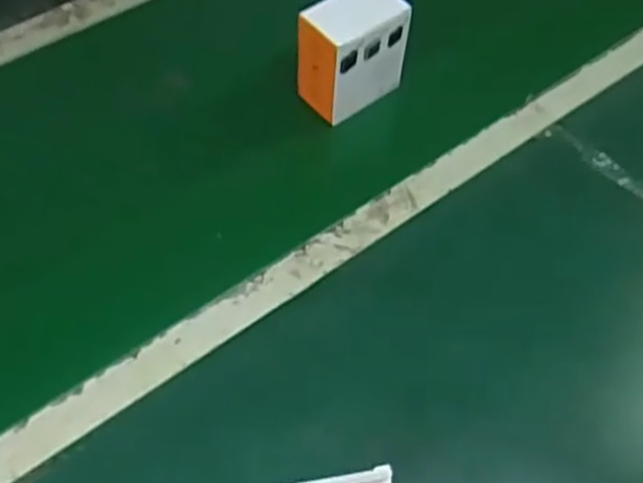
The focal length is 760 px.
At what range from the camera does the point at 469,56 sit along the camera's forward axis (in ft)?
4.156

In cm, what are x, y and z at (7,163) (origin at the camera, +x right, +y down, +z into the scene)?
(-34.3, -8.5, 82.1)

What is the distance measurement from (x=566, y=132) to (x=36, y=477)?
613 mm

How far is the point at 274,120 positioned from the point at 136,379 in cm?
36.3

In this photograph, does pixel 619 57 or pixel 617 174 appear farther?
pixel 619 57

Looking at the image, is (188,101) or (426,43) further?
(426,43)

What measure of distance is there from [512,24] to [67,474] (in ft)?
3.248

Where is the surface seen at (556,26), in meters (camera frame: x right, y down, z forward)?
(0.377, -0.344, 1.221)

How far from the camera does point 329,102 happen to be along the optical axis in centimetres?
79.7

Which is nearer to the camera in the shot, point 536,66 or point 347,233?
point 347,233

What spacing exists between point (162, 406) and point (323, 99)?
14.26 inches

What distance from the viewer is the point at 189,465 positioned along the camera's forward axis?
604 millimetres

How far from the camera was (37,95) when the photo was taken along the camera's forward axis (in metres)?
0.838

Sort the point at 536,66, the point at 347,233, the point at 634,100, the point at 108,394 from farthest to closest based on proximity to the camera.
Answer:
the point at 536,66 > the point at 634,100 > the point at 347,233 > the point at 108,394

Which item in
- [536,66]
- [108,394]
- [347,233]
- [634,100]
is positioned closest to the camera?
[108,394]

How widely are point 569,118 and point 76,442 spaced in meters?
0.590

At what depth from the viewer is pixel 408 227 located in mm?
733

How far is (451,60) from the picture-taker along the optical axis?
4.181 feet

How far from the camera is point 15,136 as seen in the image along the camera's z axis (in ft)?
2.711

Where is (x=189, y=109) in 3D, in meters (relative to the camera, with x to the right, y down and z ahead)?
(-0.152, -0.153, 0.873)

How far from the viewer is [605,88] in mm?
833

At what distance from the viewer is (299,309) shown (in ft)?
2.247

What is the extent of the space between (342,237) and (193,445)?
0.239 metres
